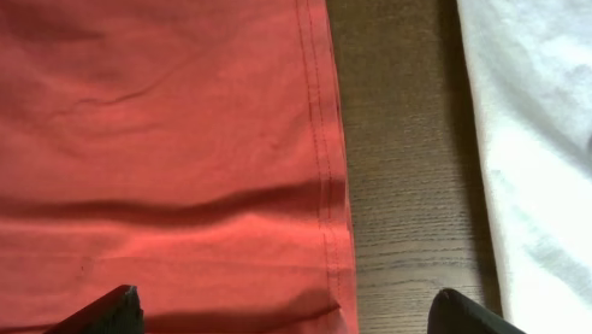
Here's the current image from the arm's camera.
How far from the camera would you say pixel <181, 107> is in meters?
0.220 metres.

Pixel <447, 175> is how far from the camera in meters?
0.214 metres.

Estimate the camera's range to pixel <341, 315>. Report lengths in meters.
0.234 metres.

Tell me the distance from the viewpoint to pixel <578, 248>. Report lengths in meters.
0.192 metres.

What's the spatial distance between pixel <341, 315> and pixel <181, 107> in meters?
0.153 metres.

